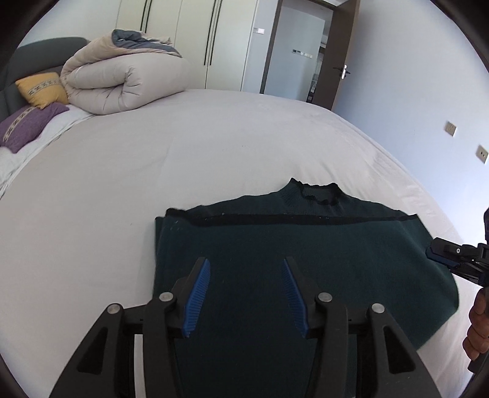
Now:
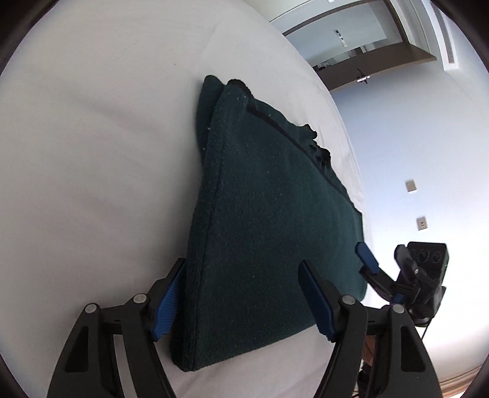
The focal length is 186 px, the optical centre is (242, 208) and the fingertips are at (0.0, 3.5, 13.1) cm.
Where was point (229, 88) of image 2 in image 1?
[164, 222]
